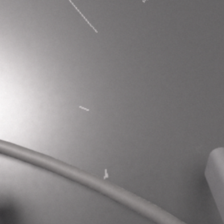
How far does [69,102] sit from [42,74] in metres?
0.024

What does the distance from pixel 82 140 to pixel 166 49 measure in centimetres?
7.0

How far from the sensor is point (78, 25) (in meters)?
0.164

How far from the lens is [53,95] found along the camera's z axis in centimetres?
14.9

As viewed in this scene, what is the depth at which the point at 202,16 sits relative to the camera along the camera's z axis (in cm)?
15.8

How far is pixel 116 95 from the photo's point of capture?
14.5 centimetres

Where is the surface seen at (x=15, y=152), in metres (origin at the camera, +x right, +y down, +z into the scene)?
(-0.047, 0.020, 0.133)

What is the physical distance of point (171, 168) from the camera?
5.08 inches

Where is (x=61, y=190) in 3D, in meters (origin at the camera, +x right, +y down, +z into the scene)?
(-0.024, 0.037, 0.131)

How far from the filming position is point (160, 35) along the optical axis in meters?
0.156

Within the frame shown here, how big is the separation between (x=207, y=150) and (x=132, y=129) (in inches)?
1.50

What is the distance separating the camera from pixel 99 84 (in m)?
0.148

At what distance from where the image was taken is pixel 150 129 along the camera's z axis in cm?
13.7

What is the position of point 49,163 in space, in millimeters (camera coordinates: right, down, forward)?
(-30, 24, 129)

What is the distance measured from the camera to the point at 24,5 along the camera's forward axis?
0.174 meters
